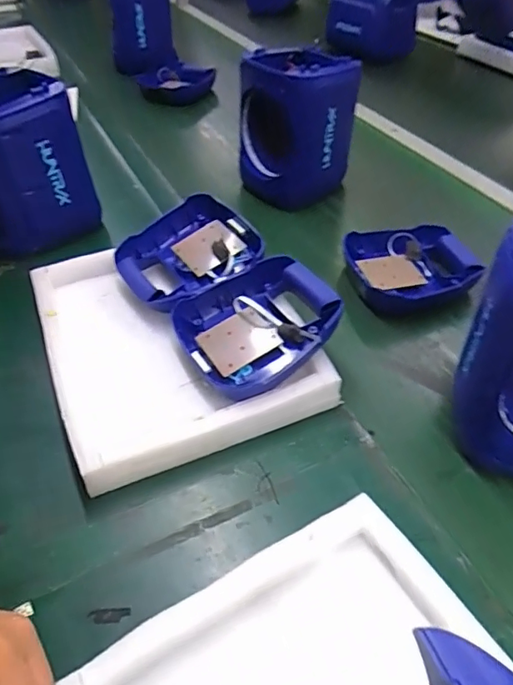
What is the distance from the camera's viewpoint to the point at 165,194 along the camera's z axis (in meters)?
1.037

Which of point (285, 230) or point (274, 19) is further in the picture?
point (274, 19)

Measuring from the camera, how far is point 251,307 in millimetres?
633

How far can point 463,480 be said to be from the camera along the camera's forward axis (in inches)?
21.48

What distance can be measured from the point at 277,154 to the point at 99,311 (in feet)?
1.385

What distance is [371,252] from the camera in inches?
31.43

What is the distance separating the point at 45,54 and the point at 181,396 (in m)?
1.353

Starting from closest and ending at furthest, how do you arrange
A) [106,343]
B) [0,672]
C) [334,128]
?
1. [0,672]
2. [106,343]
3. [334,128]

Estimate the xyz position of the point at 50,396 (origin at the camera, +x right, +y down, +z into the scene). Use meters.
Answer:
(-0.236, 0.061, 0.596)

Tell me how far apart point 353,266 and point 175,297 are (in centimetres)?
27.6

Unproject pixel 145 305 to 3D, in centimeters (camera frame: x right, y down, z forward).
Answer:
(-14.7, -4.9, 68.7)

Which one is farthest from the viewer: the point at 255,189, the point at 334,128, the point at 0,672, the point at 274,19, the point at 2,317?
the point at 274,19

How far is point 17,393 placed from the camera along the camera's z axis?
0.605 m

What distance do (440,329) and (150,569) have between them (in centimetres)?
49.3

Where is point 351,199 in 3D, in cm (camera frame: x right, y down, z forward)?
(19.1, -28.6, 104.1)

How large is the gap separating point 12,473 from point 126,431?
12.5 centimetres

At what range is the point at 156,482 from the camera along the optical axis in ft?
1.751

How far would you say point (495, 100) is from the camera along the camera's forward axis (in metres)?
1.472

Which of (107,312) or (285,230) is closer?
(107,312)

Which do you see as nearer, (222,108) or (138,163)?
(138,163)

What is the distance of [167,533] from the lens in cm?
49.1

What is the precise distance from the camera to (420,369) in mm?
654

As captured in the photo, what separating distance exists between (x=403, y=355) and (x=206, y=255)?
298mm
